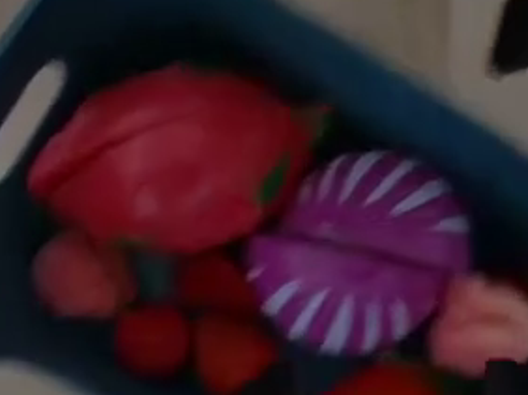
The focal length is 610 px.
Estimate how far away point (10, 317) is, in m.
0.155
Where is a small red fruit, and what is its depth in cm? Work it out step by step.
Position in the image: (150, 328)
Edges: (115, 341), (188, 341)
Size in pixels = 188 − 115 = 73 px
Physical size ≈ 2.0 cm
Distance from the camera = focal length × physical size ÷ size in pixels = 610 × 2.0 ÷ 73 = 16.7 cm
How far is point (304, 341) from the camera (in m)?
0.159
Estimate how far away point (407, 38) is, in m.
0.195
